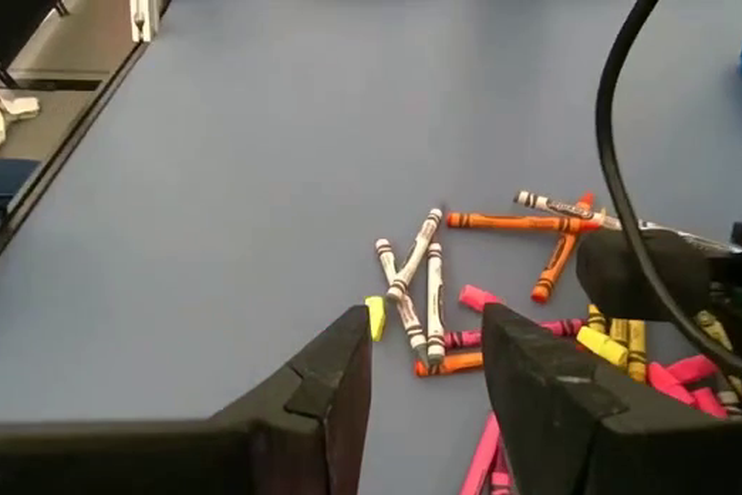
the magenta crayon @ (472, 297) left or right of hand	right
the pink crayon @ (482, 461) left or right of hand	right
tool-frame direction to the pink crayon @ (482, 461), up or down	down
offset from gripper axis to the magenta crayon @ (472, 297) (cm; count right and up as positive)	(4.3, -6.1)
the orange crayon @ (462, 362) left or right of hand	right
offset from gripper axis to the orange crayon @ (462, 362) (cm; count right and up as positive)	(3.3, -8.4)
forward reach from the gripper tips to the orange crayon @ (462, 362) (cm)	11.5
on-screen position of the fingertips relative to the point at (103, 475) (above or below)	above
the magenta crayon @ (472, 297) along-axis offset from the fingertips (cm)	14.5
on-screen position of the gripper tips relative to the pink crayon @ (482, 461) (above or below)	above
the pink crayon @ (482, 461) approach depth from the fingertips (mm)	74
